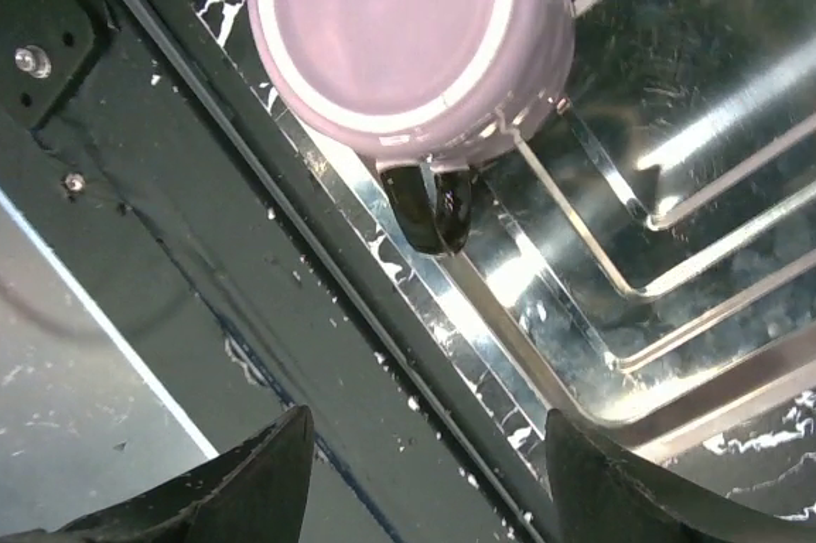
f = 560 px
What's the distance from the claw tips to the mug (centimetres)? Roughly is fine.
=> 9
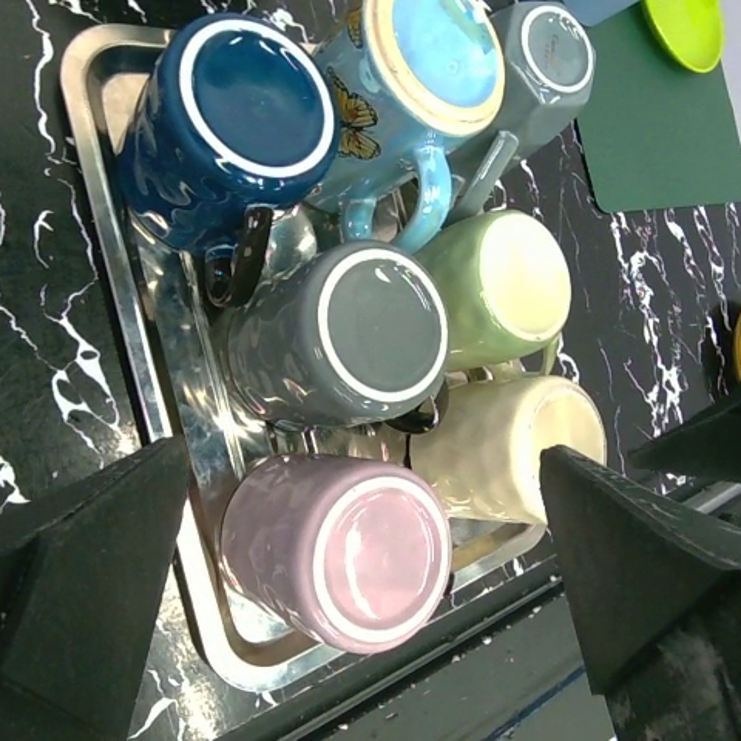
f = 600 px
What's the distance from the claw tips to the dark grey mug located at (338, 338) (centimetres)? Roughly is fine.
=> 12
